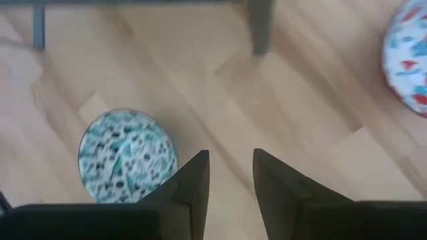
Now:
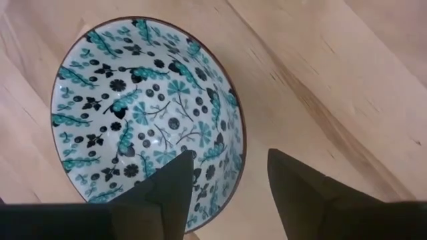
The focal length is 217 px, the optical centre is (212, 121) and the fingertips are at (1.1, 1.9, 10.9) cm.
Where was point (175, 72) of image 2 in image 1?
[149, 129]
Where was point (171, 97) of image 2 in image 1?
[146, 142]
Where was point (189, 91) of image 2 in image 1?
[156, 140]
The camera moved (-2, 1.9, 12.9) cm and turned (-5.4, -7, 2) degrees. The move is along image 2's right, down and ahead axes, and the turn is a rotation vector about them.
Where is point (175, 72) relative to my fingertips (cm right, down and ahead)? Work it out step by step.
Match in image 1: (149, 129)
Lens distortion: small
Corrected for the turn = (149, 129) rotated by (5.4, 7, -2) degrees = (177, 110)
Shift in y = 110 - 72 = 38 px
Pixels from centre = 110 - 121 = -11 px
Depth = (focal length * move down - pixels from centre * move ahead) / shift = (217 * 1.9 - (-11) * 12.9) / 38 = (412.3 - (-141.9)) / 38 = 554.2 / 38 = 14.6 cm
Right of the camera = (x - centre x) * depth / focal length = (175 - 212) * 14.6 / 217 = -2.5 cm
Down from the camera = (y - centre y) * depth / focal length = (72 - 121) * 14.6 / 217 = -3.3 cm
Offset = (right, down, depth) - fingertips = (-2.5, -3.3, 14.6) - (1.1, 1.9, 10.9) = (-3.6, -5.2, 3.7) cm
Between the fingers? no
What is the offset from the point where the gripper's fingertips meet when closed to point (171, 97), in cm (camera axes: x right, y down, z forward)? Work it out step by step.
Match in image 1: (146, 142)
Lens distortion: small
Corrected for the turn = (146, 142) rotated by (5.4, 7, -2) degrees = (175, 123)
Shift in y = 123 - 97 = 26 px
Pixels from centre = 123 - 121 = 2 px
Depth = (focal length * move down - pixels from centre * move ahead) / shift = (217 * 1.9 - 2 * 12.9) / 26 = (412.3 - 25.8) / 26 = 386.5 / 26 = 14.9 cm
Right of the camera = (x - centre x) * depth / focal length = (171 - 212) * 14.9 / 217 = -2.8 cm
Down from the camera = (y - centre y) * depth / focal length = (97 - 121) * 14.9 / 217 = -1.6 cm
Offset = (right, down, depth) - fingertips = (-2.8, -1.6, 14.9) - (1.1, 1.9, 10.9) = (-3.9, -3.5, 4.0) cm
Between the fingers? no
